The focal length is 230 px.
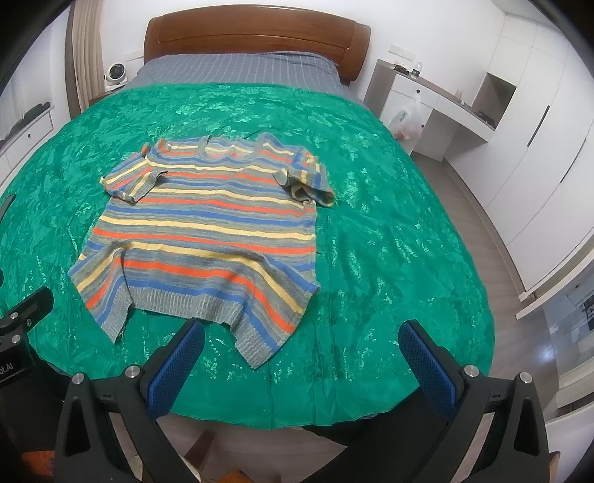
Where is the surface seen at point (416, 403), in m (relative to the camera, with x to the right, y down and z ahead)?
(0.153, 0.196, 0.230)

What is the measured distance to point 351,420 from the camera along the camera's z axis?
225mm

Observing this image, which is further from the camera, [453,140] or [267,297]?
[453,140]

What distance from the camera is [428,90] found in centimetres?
114.5

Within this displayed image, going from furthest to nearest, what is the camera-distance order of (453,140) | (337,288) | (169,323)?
(453,140), (337,288), (169,323)

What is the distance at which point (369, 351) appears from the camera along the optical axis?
0.839 feet

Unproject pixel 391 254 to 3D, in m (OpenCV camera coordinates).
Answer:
(0.143, -0.003, 0.344)

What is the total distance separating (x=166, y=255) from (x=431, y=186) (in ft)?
6.651

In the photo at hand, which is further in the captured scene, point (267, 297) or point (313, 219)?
point (313, 219)

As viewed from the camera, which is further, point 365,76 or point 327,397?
point 365,76

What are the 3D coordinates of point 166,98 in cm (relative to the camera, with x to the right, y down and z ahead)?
(-54.0, -63.3, 63.4)

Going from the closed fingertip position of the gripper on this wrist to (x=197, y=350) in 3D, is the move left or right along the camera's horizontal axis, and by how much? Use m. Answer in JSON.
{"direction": "left", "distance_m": 0.053}

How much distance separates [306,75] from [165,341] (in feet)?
4.971

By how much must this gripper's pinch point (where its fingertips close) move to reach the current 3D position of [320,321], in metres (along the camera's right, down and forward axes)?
(0.023, 0.042, 0.138)

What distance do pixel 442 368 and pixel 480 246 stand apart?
1878 millimetres

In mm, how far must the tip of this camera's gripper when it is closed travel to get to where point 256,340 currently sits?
120

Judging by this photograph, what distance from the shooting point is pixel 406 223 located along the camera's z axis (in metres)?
0.405

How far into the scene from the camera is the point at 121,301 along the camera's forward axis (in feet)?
0.681

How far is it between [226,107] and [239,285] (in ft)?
2.112

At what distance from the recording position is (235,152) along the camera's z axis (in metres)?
0.427

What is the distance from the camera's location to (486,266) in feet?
4.123

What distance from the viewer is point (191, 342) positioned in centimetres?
9.2

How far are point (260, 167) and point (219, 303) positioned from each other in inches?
11.07

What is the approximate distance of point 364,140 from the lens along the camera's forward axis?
0.584 m

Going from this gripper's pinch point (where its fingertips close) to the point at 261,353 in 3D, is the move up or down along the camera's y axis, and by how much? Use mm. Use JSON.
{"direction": "down", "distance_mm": 68}

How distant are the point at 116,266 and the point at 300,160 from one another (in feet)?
1.250

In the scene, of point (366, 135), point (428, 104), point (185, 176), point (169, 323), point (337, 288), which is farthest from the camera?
point (428, 104)
